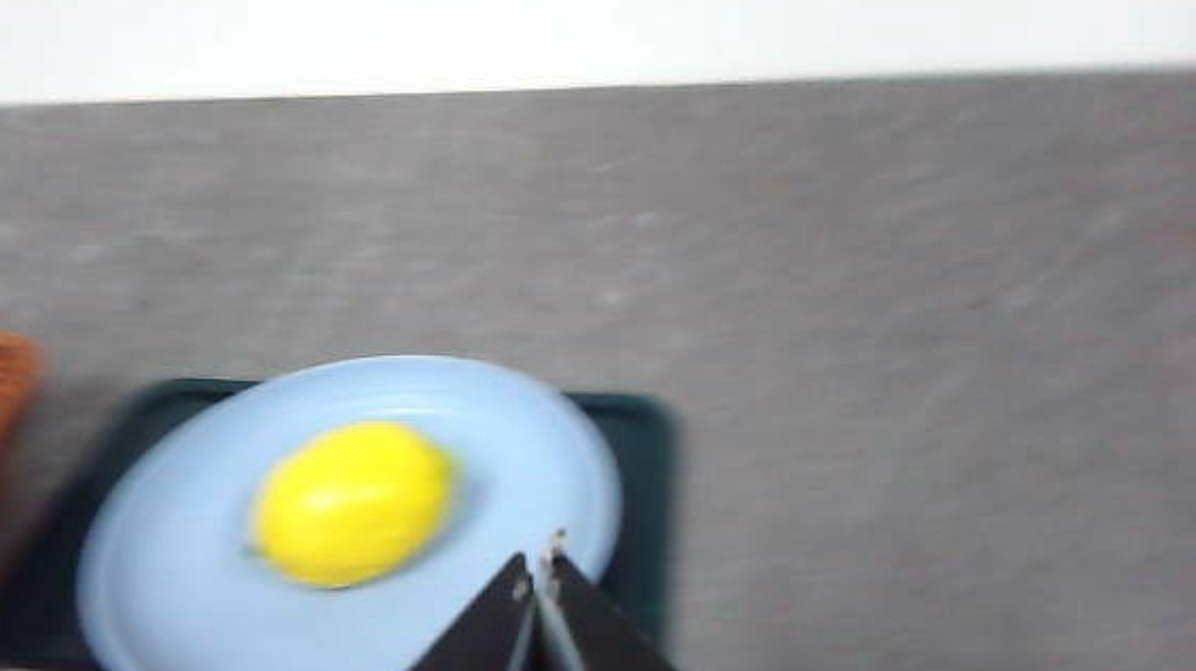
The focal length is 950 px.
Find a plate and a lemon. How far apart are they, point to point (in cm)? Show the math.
Plate: pixel (183, 612), depth: about 36.2 cm
Lemon: pixel (352, 500), depth: about 34.4 cm
Difference across the image: about 8.0 cm
Depth difference = 36.2 - 34.4 = 1.8 cm
Total distance = sqrt(difference across the image^2 + depth difference^2) = sqrt(8.0^2 + 1.8^2) = 8.2 cm
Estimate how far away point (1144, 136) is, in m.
0.615
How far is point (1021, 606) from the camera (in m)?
0.355
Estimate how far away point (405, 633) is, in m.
0.354
